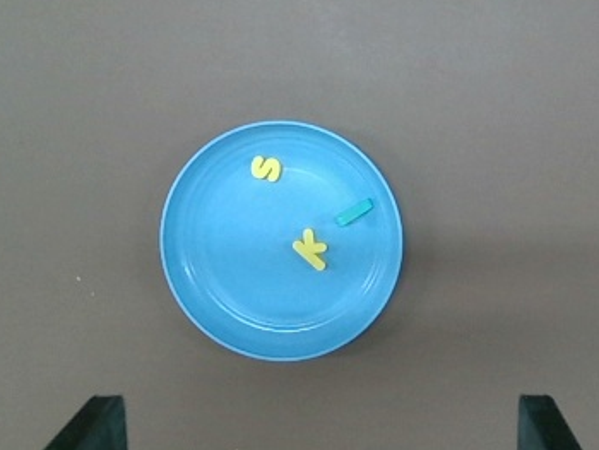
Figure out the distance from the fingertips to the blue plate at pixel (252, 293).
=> 407 mm.
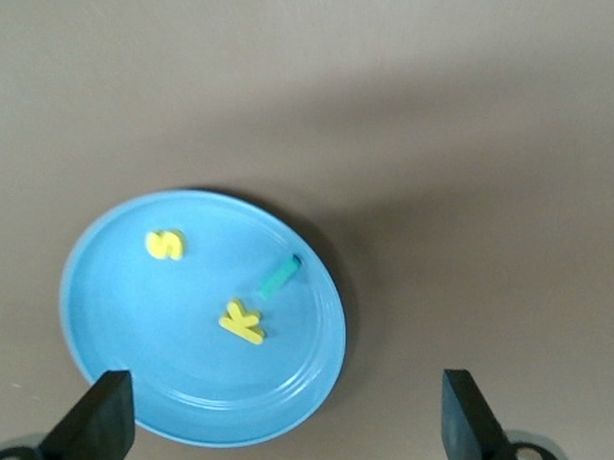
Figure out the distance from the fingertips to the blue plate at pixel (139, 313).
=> 249 mm.
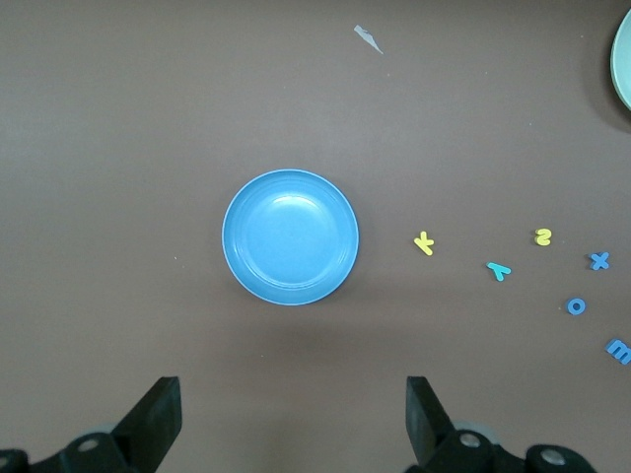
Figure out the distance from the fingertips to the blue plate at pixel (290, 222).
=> 413 mm.
